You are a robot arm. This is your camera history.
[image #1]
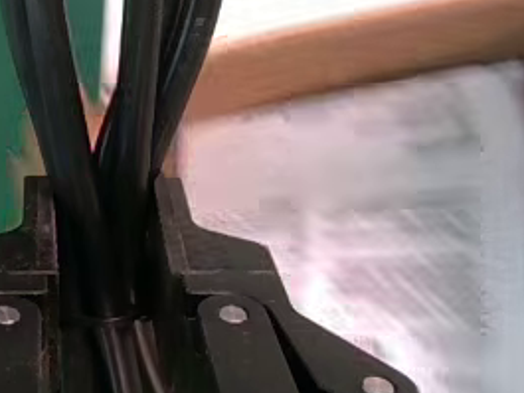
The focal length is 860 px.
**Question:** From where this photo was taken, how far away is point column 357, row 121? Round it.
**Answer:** 35 cm.

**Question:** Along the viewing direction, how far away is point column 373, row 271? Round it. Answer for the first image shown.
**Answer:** 34 cm.

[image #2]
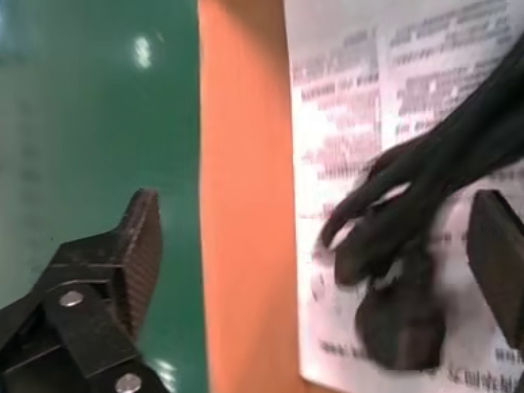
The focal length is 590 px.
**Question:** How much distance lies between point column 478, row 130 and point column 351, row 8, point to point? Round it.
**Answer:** 12 cm.

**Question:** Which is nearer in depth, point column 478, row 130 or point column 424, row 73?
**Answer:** Point column 478, row 130.

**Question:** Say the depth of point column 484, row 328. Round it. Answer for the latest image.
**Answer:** 22 cm.

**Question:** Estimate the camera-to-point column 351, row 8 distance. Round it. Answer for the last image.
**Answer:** 28 cm.

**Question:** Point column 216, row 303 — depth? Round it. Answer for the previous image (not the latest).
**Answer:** 12 cm.

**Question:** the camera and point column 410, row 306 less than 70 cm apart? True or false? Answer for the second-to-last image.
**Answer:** True.

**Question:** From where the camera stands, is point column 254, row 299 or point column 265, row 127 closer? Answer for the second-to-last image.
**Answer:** Point column 254, row 299.

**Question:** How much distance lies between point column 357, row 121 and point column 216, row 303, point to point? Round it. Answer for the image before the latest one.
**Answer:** 23 cm.

